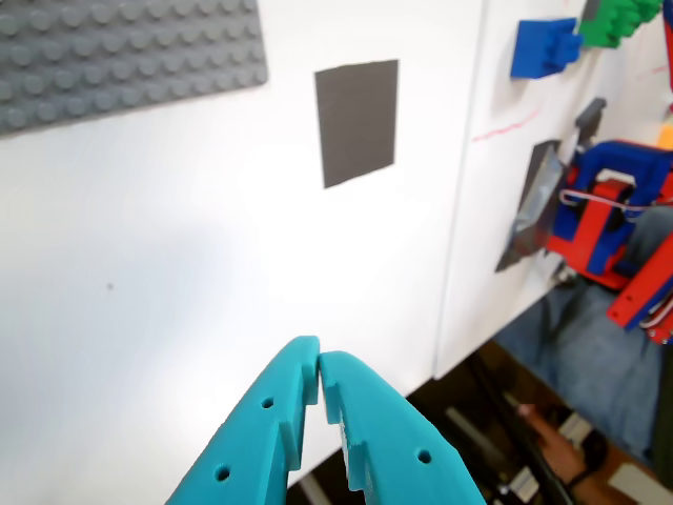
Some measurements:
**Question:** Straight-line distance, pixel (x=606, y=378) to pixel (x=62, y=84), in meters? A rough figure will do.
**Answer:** Roughly 0.53 meters

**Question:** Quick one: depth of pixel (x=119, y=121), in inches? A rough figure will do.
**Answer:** Roughly 5 inches

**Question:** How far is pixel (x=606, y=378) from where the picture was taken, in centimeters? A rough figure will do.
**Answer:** Roughly 42 centimeters

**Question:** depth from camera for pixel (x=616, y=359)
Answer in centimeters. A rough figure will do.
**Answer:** Roughly 41 centimeters

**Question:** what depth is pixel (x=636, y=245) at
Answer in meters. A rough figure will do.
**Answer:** Roughly 0.39 meters

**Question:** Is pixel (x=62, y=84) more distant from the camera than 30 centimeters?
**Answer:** No

